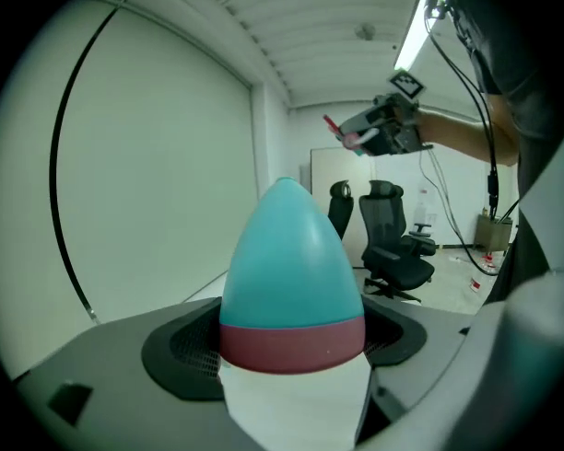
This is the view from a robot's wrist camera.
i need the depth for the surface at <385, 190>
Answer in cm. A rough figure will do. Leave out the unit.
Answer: 117
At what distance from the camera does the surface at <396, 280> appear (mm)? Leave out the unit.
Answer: 781
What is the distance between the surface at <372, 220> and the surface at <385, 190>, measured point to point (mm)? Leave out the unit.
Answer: 345
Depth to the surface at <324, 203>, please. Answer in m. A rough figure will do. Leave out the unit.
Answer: 2.08
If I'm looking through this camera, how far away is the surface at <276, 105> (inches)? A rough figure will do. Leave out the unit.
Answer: 71
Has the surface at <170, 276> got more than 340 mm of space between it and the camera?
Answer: Yes.
